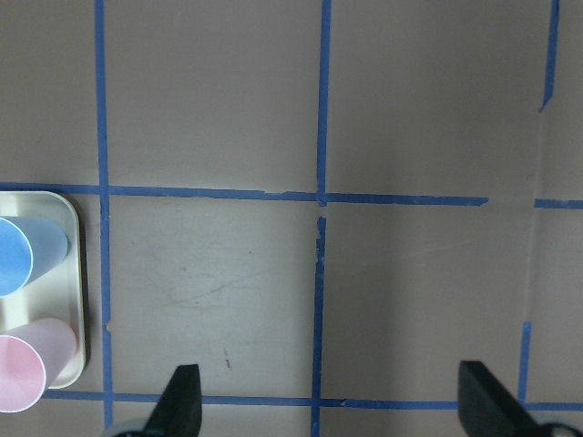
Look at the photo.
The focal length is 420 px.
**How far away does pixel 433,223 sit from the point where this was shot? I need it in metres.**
0.477 metres

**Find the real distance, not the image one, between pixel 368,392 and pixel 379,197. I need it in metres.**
0.231 metres

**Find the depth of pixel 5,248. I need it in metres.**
0.427 metres

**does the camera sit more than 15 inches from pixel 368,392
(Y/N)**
Y

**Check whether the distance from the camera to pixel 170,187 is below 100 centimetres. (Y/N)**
Y

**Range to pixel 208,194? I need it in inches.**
18.6 inches

